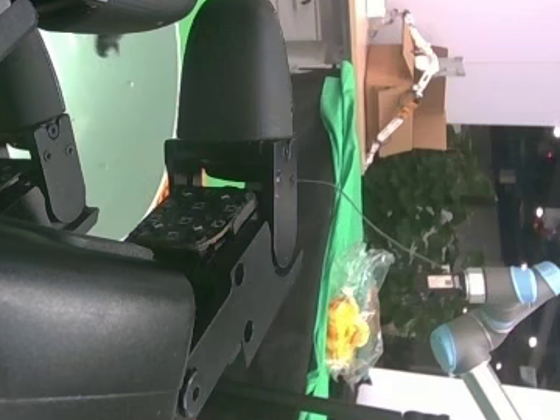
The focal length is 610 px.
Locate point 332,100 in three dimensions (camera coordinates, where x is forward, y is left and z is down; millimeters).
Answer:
(1293, -108, -235)

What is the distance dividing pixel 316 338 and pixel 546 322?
463.5 cm

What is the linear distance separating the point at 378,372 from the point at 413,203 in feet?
6.861

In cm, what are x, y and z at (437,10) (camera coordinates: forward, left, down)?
(221.7, -57.1, -73.0)

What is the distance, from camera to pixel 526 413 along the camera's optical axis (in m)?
1.826

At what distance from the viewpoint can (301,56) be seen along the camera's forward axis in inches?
84.89

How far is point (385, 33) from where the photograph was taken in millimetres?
2269

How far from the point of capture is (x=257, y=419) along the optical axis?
0.916 metres

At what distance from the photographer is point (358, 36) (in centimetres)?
202.9

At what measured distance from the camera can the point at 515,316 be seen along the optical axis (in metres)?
1.338

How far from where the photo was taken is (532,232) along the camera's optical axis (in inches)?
198.13

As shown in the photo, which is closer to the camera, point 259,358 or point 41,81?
point 41,81

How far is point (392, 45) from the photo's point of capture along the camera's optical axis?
221.9cm

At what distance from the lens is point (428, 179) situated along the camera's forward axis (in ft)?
12.613

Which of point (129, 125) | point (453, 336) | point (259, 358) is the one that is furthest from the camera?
point (453, 336)

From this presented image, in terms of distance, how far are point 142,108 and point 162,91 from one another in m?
0.017

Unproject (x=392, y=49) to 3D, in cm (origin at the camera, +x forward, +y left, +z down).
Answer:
(220.9, -40.5, -58.7)

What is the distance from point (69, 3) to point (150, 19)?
30 mm

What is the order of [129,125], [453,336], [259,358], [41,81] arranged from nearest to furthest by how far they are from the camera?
[41,81] < [129,125] < [259,358] < [453,336]

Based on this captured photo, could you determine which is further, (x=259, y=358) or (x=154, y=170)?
(x=259, y=358)

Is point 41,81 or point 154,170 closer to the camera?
point 41,81

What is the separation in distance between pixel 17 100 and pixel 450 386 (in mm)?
1910
